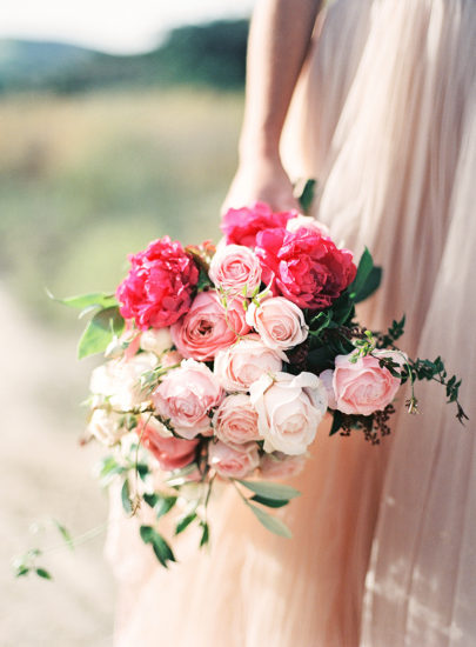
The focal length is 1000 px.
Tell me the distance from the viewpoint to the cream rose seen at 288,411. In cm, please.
88.6 centimetres.
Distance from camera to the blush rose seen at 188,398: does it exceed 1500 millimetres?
No.
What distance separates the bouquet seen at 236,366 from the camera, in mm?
921 millimetres.
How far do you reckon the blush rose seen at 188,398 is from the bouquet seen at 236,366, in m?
0.053 metres.
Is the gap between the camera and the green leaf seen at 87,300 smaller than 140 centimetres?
Yes.
